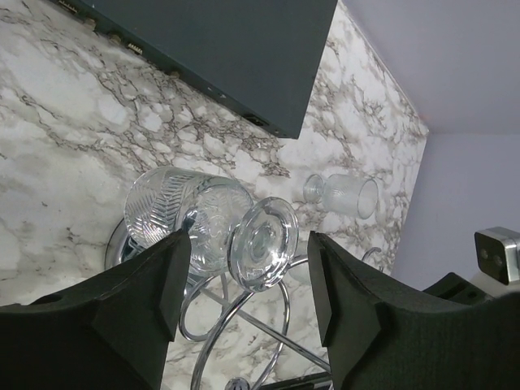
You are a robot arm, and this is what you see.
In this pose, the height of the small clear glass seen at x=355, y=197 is 0.115 m.
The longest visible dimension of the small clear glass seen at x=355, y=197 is 0.131 m.
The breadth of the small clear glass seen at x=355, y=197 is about 0.064 m.
